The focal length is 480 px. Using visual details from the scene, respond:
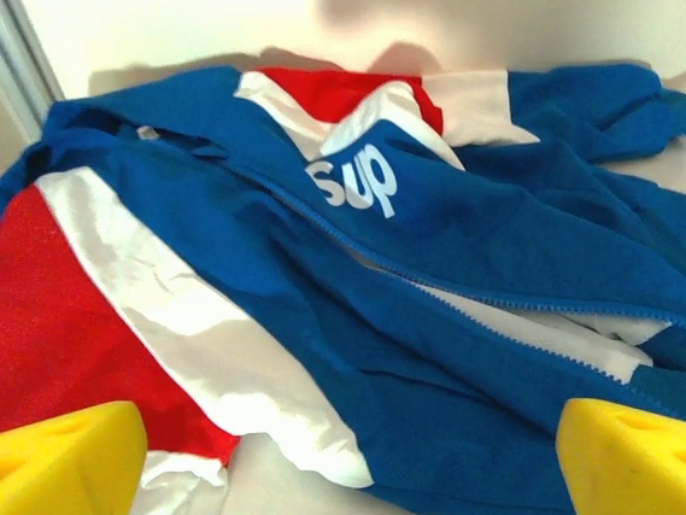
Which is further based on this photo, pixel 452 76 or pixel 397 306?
pixel 452 76

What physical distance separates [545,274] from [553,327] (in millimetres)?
31

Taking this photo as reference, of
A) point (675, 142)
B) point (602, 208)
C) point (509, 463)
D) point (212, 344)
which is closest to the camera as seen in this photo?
point (509, 463)

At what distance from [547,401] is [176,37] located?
1.437 feet

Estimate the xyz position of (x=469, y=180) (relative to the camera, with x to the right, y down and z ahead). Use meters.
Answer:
(0.083, -0.050, 0.308)

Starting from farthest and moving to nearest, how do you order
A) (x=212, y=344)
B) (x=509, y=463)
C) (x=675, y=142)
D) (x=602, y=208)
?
(x=675, y=142) > (x=602, y=208) > (x=212, y=344) > (x=509, y=463)

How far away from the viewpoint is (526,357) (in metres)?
0.239

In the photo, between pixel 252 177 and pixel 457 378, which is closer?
pixel 457 378

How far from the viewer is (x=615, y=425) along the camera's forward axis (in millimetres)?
77

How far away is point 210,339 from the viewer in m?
0.255

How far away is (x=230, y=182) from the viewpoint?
0.329 m

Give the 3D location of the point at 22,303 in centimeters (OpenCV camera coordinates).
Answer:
(-17.9, 2.6, 26.3)

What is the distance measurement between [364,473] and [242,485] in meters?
0.061

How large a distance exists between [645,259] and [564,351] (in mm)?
76

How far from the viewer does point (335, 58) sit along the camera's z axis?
0.457 metres

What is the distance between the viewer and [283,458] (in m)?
0.232

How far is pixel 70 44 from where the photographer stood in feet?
1.483

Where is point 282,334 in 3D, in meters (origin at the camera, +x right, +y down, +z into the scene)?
(-0.032, 0.041, 0.255)

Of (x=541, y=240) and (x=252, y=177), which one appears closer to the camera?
(x=541, y=240)

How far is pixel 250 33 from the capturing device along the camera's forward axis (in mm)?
442

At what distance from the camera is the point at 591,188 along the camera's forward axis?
31.3cm

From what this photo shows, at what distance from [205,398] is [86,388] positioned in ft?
0.218

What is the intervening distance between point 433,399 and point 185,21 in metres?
0.401
